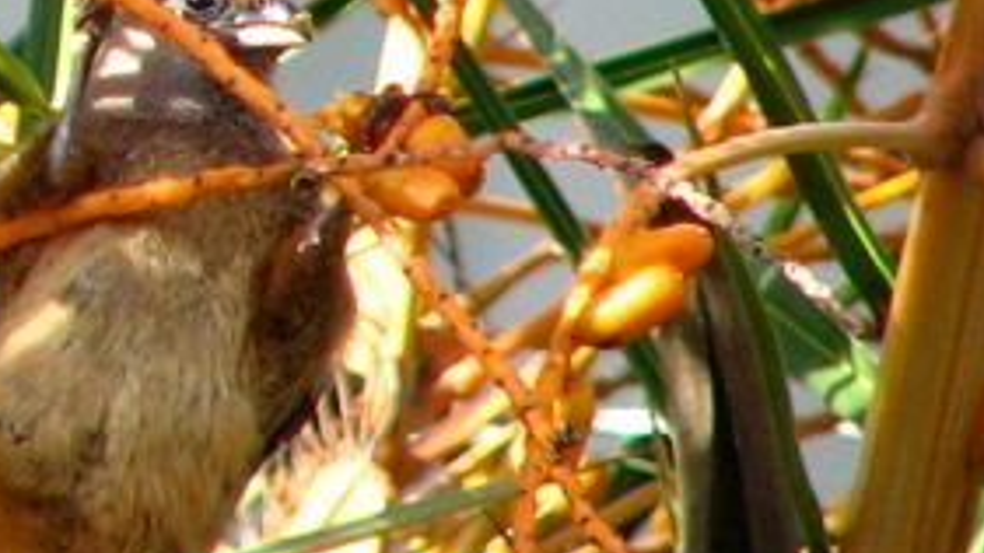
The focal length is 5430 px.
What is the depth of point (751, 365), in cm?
112.8
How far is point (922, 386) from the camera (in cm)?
110.4
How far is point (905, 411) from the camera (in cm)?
110.6
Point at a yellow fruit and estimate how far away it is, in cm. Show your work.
Location: (642, 285)
Edge pixels: (579, 341), (702, 225)
Size in the image = √((702 - 579)² + (341 - 225)²) = 169 px
Physical size ≈ 2.9 cm
Distance = focal length · physical size / size in the image = 5430 · 2.9 / 169 = 93.2 cm
